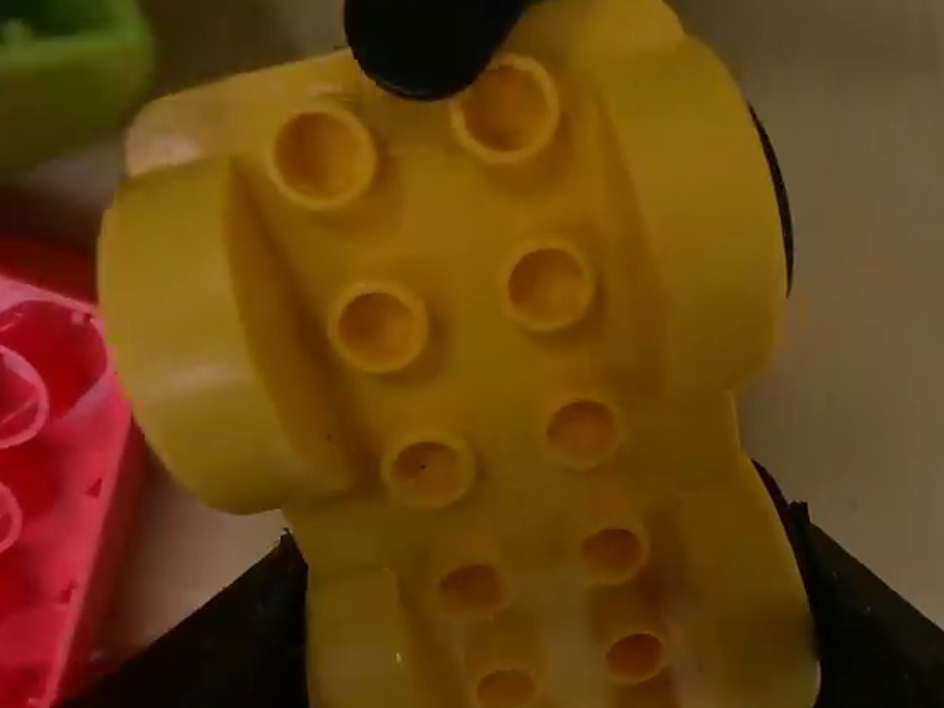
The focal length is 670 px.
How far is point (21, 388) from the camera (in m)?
0.081
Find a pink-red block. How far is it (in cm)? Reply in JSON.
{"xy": [41, 472], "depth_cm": 8.4}
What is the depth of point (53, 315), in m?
0.080
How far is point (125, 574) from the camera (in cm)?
9.9
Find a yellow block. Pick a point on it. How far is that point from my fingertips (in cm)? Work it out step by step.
Where the fingertips would meet: at (543, 565), depth ≈ 9.5 cm
Yellow block: at (475, 302), depth ≈ 6.1 cm
Forward = object depth - fingertip depth = 6.1 - 9.5 = -3.4 cm
Right of the fingertips ≈ -0.6 cm
Down from the fingertips ≈ -3.6 cm
Total distance = sqrt(forward^2 + right^2 + down^2) = sqrt((-3.4)^2 + (-0.6)^2 + (-3.6)^2) = 5.0 cm
